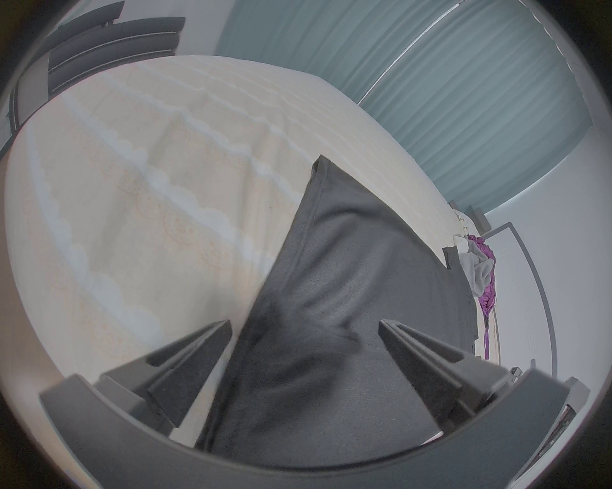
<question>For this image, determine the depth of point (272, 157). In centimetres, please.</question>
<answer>16.3</answer>
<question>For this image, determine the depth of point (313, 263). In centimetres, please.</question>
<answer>12.9</answer>
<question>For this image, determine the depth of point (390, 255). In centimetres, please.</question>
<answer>19.4</answer>
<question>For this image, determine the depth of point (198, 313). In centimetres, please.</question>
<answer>7.9</answer>
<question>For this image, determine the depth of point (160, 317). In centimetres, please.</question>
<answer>6.6</answer>
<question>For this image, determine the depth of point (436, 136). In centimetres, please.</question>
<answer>103.4</answer>
